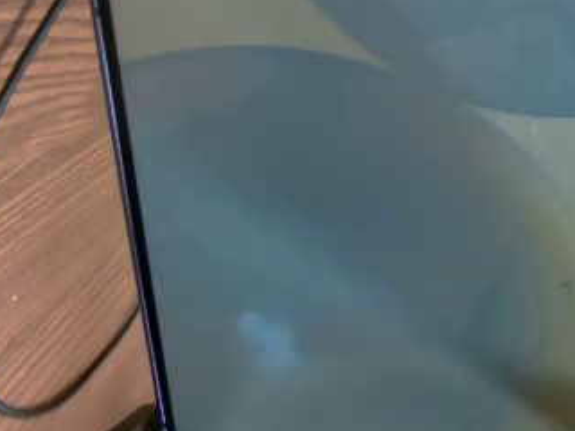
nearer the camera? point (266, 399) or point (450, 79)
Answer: Point (450, 79).
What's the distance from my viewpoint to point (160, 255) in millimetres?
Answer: 83 mm.
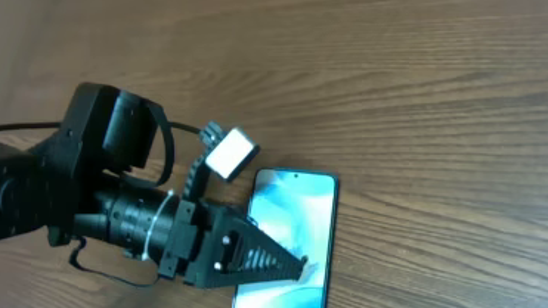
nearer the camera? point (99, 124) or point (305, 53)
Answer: Point (99, 124).
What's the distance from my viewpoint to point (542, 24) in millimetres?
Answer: 380 mm.
